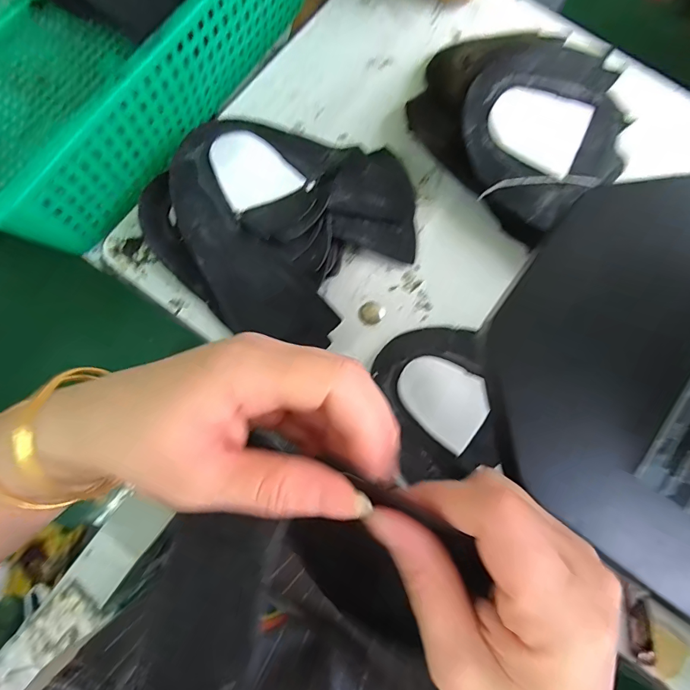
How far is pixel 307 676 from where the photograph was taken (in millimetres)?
184

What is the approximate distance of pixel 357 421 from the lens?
0.138 meters

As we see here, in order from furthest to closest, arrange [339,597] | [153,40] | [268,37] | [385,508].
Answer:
[268,37] > [153,40] > [339,597] > [385,508]

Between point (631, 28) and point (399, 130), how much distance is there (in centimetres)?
181.4

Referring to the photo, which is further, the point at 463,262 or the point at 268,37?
the point at 268,37

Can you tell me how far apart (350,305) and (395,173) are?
0.493ft

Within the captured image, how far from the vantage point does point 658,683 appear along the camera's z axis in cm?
34.3

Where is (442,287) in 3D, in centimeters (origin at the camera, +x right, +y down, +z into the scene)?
(9.8, -5.8, 40.6)

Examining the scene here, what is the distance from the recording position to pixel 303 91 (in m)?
0.446

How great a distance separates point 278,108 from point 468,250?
0.258 metres

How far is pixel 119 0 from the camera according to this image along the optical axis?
475 mm

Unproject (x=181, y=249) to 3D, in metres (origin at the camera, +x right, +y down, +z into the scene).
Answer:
(-0.147, -0.086, 0.362)

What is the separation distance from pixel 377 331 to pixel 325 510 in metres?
0.275

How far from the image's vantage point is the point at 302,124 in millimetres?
438

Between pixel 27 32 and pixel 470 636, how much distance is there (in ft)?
2.389

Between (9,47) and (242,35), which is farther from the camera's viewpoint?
(9,47)

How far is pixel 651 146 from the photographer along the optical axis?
1.492ft

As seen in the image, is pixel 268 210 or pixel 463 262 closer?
pixel 268 210

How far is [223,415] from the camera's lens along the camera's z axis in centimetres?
13.5

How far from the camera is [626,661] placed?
1.141 ft

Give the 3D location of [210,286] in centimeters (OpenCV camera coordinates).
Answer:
(-12.2, -5.3, 36.4)

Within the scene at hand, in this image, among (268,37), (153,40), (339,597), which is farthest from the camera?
(268,37)

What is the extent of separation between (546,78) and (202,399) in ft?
1.461
